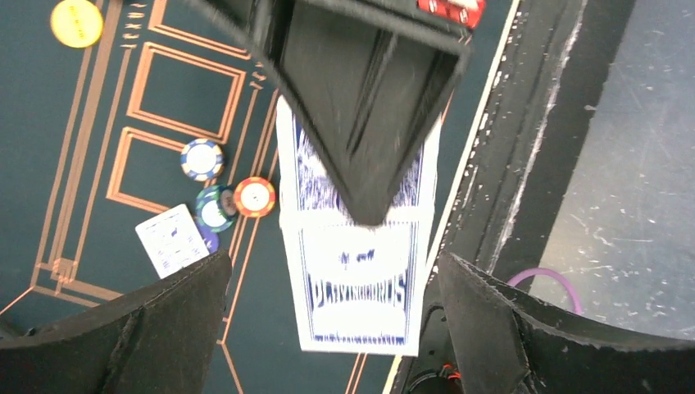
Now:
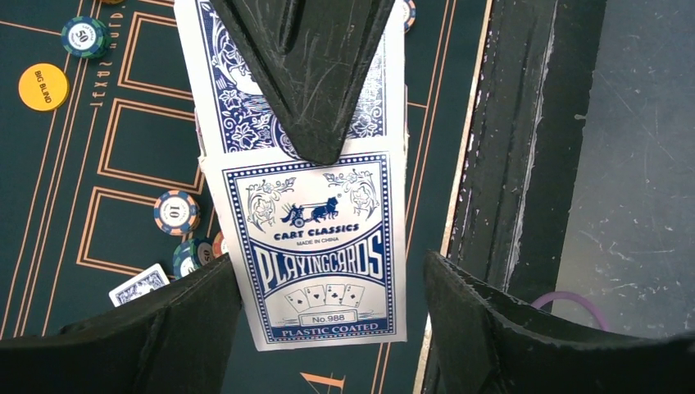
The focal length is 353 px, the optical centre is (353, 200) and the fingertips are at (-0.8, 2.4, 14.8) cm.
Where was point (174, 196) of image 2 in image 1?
[202, 144]
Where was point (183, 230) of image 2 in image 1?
[208, 176]
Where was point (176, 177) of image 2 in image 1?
[203, 126]
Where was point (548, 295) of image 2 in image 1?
[532, 269]
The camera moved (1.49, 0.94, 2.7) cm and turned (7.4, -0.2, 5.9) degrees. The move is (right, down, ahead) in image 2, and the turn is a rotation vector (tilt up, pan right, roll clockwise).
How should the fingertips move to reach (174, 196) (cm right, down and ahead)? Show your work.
Same point in image 1: (202, 144)
Lens distortion: small
Without the rotation = (202, 144) rotated by (-7.4, 0.2, -5.9) degrees = (202, 206)
Shift in x = 202 - 174 = 28 px
Pixels from centre = 202 - 353 = -151 px
Depth = (focal length × move right - pixels from centre × move ahead) / shift = (353 × 1.49 - (-151) × 2.7) / 28 = (525.97 - (-407.7)) / 28 = 933.67 / 28 = 33.3 cm
Right of the camera = (x - centre x) × depth / focal length = (174 - 353) × 33.3 / 353 = -16.9 cm
Down from the camera = (y - centre y) × depth / focal length = (196 - 200) × 33.3 / 353 = -0.4 cm
From the fingertips = (right, down, depth) - fingertips = (-16.9, -0.4, 33.3) - (-0.8, 2.4, 14.8) = (-16.1, -2.8, 18.5) cm
Between the fingers? no
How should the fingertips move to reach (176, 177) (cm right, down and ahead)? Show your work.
Same point in image 1: (203, 126)
Lens distortion: small
Without the rotation = (203, 126) rotated by (-7.4, 0.2, -5.9) degrees = (202, 188)
Shift in x = 202 - 176 = 26 px
Pixels from centre = 202 - 353 = -151 px
Depth = (focal length × move right - pixels from centre × move ahead) / shift = (353 × 1.49 - (-151) × 2.7) / 26 = (525.97 - (-407.7)) / 26 = 933.67 / 26 = 35.9 cm
Right of the camera = (x - centre x) × depth / focal length = (176 - 353) × 35.9 / 353 = -18.0 cm
Down from the camera = (y - centre y) × depth / focal length = (177 - 200) × 35.9 / 353 = -2.3 cm
From the fingertips = (right, down, depth) - fingertips = (-18.0, -2.3, 35.9) - (-0.8, 2.4, 14.8) = (-17.2, -4.7, 21.1) cm
Between the fingers? no
